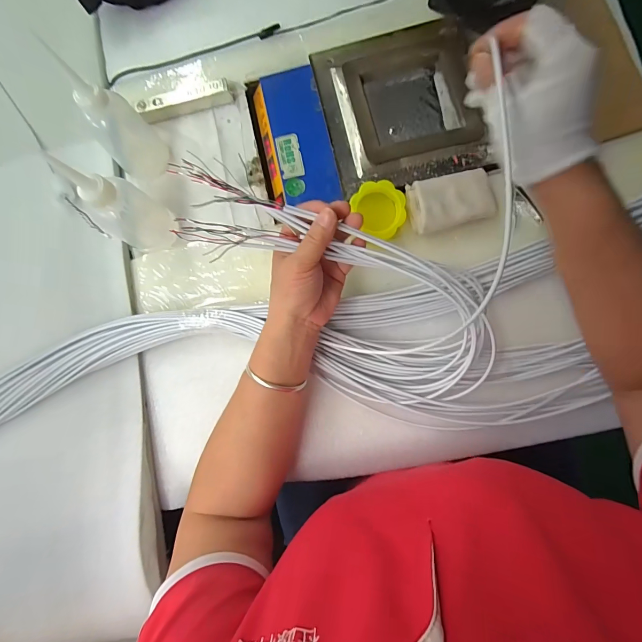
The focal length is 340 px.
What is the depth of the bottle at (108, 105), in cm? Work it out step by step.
Edges: (38, 36), (158, 177)
True size ≈ 20.5 cm
Size in the image = sqrt((158 - 38)^2 + (177 - 36)^2) = 185 px
Depth = focal length * true size / size in the image = 340 * 20.5 / 185 = 37.7 cm
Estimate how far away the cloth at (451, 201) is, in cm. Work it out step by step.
Edges: (407, 211), (493, 193)
True size ≈ 9.9 cm
Size in the image = sqrt((493 - 407)^2 + (211 - 193)^2) = 88 px
Depth = focal length * true size / size in the image = 340 * 9.9 / 88 = 38.2 cm
